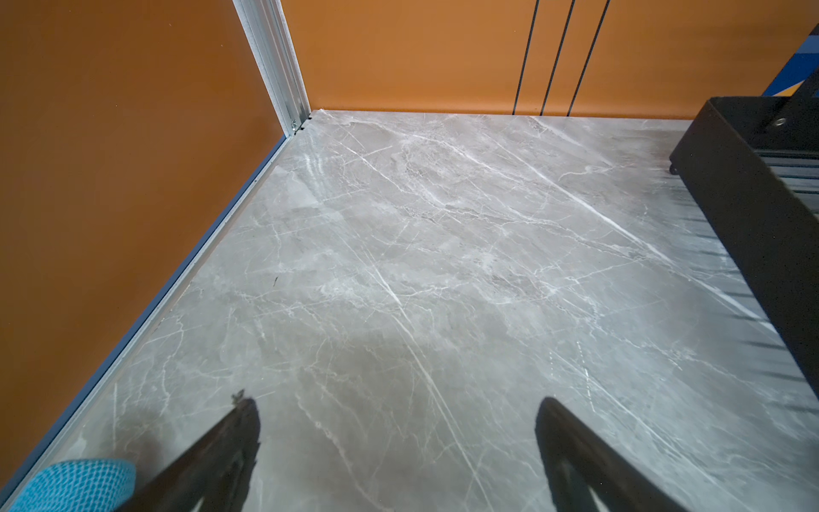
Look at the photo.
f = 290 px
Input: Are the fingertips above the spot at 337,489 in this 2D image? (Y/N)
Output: Y
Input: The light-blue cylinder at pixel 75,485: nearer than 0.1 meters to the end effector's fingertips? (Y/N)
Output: N
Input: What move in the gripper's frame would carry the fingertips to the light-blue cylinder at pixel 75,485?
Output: left 0.150 meters / down 0.064 meters / forward 0.014 meters
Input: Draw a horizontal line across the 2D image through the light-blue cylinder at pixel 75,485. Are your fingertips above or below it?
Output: above
